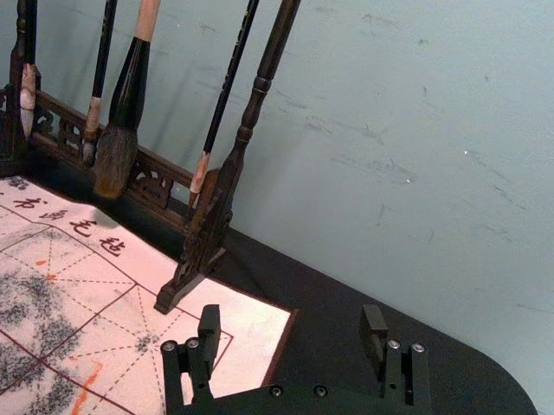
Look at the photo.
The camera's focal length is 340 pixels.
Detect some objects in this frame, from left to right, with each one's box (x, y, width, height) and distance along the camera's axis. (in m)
1. white calligraphy mat: [0, 177, 291, 238]; 0.249 m
2. wooden brush stand: [0, 0, 300, 314]; 0.425 m
3. calligraphy brush: [20, 0, 17, 139]; 0.320 m
4. calligraphy brush: [83, 0, 35, 167]; 0.306 m
5. calligraphy brush: [93, 0, 68, 199]; 0.286 m

